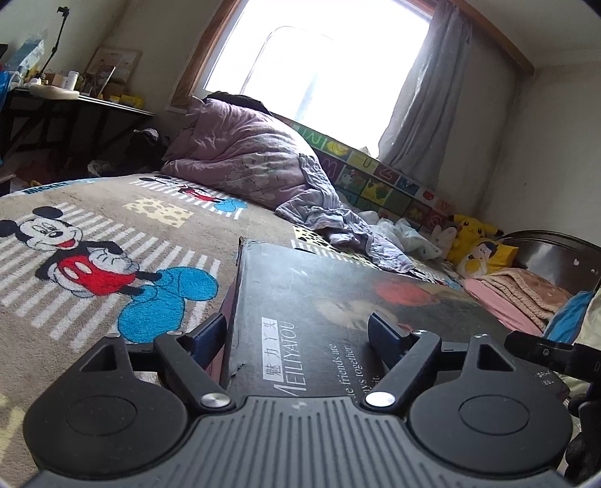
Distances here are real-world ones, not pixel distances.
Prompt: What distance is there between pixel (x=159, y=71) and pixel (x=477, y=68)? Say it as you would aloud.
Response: two hundred twenty-four centimetres

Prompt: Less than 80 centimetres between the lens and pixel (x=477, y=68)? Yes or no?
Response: no

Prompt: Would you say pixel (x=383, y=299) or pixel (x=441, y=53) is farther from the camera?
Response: pixel (x=441, y=53)

